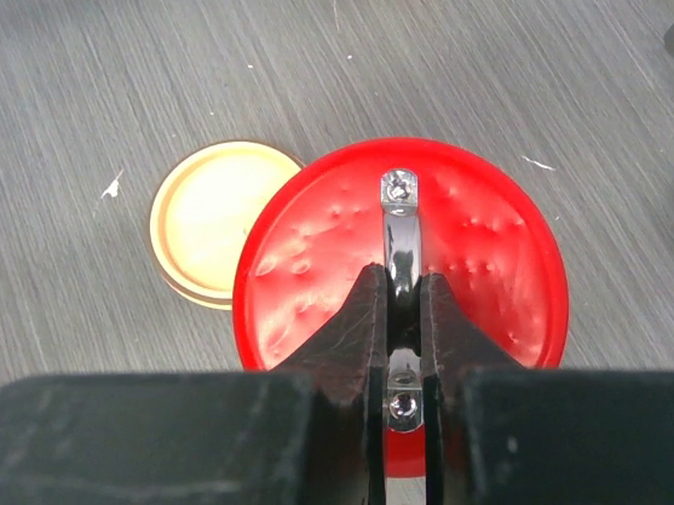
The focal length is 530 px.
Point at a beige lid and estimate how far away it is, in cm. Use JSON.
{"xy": [218, 189], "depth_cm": 34.8}
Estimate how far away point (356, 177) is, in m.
0.163
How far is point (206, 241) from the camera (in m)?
0.335
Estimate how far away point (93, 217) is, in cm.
34.5
